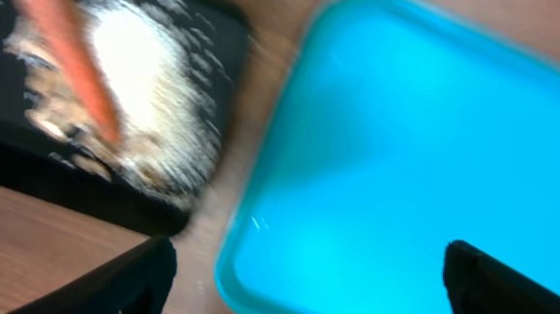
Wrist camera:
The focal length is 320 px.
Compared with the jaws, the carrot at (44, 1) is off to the left.
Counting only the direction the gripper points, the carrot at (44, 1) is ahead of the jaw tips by 0.171 meters.
